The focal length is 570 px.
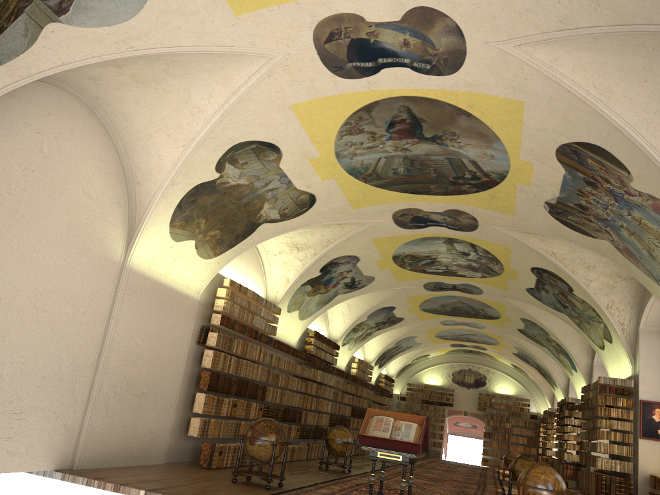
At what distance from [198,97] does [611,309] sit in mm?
12475

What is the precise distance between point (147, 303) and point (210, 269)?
2377 mm

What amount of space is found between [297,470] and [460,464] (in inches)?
862

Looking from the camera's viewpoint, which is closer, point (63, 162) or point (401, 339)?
point (63, 162)

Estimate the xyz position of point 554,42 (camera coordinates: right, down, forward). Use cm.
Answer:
(315, -303, 800)

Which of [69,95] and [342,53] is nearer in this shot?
[342,53]

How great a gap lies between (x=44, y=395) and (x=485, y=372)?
35.4m

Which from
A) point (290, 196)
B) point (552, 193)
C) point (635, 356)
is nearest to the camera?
point (552, 193)

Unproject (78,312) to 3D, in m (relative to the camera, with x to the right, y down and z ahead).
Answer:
(-4.73, 1.00, 10.76)

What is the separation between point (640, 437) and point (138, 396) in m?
12.7

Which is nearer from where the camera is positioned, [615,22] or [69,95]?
[615,22]

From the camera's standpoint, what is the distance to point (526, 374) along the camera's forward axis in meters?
38.7

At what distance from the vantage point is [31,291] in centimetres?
965

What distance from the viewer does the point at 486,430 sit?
131 feet

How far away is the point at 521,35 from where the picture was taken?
8.09m

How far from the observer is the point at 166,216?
12.2 meters

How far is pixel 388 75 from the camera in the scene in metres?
9.96

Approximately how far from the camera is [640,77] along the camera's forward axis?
808cm

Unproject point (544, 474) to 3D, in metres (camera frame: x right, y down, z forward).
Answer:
(4.07, 4.09, 10.87)

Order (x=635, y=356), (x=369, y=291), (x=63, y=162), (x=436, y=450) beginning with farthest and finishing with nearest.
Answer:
(x=436, y=450)
(x=369, y=291)
(x=635, y=356)
(x=63, y=162)

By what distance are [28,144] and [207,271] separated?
19.8ft

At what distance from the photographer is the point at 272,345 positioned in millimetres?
18324

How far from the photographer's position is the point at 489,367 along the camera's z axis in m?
41.0
